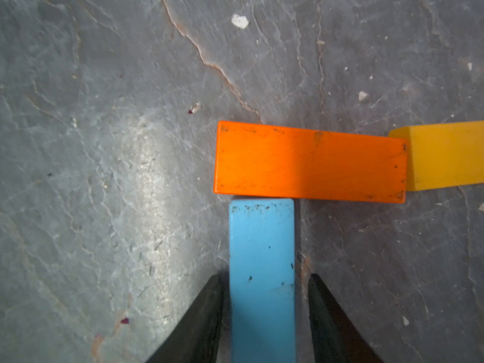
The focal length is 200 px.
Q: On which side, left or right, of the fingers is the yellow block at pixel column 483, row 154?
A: Pretty sure it's right.
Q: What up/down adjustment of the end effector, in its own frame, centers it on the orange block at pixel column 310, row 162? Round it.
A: You'd move 5 centimeters up.
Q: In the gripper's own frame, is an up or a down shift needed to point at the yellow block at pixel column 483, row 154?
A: Move the gripper up.
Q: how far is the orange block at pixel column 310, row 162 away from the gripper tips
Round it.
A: Roughly 6 centimeters.
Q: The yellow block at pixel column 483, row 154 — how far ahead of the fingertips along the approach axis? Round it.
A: I'd say 3 centimeters.
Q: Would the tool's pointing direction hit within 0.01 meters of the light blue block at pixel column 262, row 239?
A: No.
